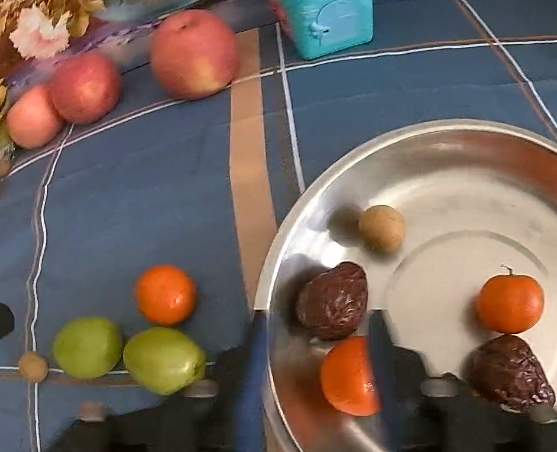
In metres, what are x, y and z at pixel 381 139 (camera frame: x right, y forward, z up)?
(0.058, 0.196, 0.050)

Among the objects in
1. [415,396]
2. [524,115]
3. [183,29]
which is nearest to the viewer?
[415,396]

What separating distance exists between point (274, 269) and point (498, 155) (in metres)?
0.149

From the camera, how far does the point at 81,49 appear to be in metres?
0.322

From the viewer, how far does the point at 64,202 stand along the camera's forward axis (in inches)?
11.08

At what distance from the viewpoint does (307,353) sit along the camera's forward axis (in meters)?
0.178

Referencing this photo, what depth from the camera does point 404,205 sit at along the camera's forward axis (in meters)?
0.206

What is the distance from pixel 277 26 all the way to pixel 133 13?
149 millimetres

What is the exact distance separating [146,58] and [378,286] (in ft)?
1.082

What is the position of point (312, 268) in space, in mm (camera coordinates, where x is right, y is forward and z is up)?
(18, 194, -23)

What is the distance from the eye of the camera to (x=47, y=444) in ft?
0.637

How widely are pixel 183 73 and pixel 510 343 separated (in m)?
0.283

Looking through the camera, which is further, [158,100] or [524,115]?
[158,100]

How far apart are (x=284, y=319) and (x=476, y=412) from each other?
0.404ft

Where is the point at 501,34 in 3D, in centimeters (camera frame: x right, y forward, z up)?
(20.3, 25.7, 18.1)

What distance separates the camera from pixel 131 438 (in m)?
0.064

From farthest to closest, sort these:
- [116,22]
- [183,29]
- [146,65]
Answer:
[146,65] > [116,22] > [183,29]

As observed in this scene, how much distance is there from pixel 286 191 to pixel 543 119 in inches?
7.93

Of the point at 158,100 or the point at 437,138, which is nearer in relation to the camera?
the point at 437,138

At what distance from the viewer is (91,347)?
0.621 ft

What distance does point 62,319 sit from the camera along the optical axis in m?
0.235

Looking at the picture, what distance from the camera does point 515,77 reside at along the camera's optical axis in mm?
232

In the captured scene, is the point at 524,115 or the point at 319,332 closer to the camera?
the point at 319,332
